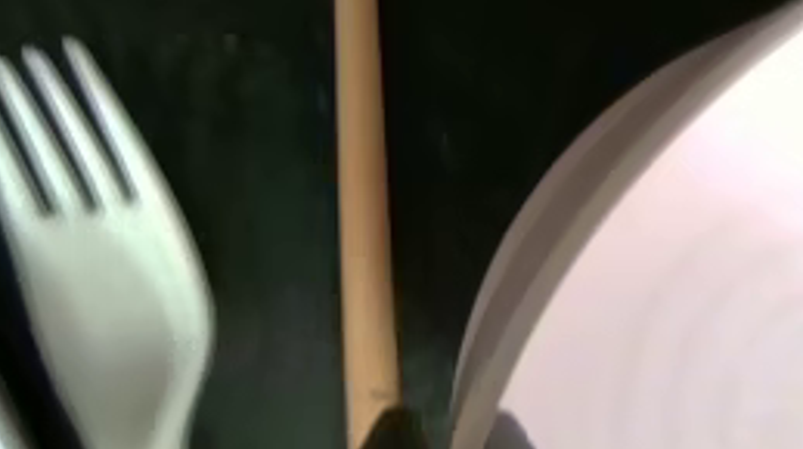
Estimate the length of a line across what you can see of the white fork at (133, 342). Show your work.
True size ≈ 2.4 cm
Opposite edges: (49, 369), (209, 318)
Size in the image = sqrt((209 - 49)^2 + (369 - 318)^2) = 168 px
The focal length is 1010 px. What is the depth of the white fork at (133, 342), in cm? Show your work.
Depth = focal length * true size / size in the image = 1010 * 2.4 / 168 = 14.4 cm
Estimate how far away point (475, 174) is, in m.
0.147
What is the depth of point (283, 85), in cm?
14.4
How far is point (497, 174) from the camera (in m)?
0.147
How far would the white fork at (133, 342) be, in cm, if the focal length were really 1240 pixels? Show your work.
Depth = focal length * true size / size in the image = 1240 * 2.4 / 168 = 17.7 cm
